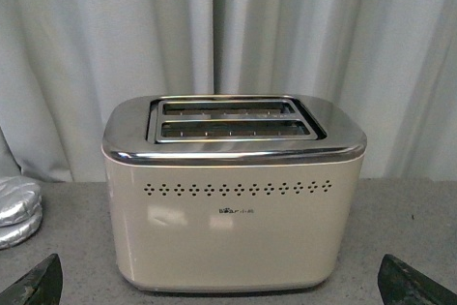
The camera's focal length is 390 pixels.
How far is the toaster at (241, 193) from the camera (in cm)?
37.2
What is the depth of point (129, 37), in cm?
51.5
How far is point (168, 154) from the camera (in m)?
0.328
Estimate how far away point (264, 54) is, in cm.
57.5
